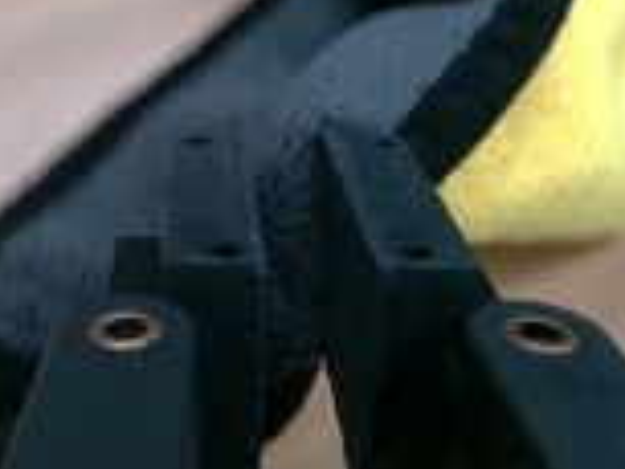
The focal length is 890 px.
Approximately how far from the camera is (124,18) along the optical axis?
0.736 feet

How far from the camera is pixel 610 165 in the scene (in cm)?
19.3

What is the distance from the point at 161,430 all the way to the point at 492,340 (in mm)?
28

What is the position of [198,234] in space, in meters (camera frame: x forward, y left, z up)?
(0.083, 0.011, 0.000)

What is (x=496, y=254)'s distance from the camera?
0.692ft

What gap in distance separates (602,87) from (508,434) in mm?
144

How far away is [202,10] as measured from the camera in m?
0.234

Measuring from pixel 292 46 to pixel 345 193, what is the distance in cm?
14.1

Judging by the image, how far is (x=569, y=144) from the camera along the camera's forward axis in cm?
18.6

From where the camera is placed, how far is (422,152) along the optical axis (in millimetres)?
118

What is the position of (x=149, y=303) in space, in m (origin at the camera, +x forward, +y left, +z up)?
(0.074, 0.014, -0.006)

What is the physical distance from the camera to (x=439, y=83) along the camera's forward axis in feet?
0.414

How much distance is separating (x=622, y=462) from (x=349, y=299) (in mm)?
32

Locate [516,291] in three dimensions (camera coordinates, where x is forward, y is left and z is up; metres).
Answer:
(0.206, -0.044, -0.012)

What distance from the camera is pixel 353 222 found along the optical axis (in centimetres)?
8.7

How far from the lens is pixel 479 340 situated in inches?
2.89

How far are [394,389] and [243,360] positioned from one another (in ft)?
0.044
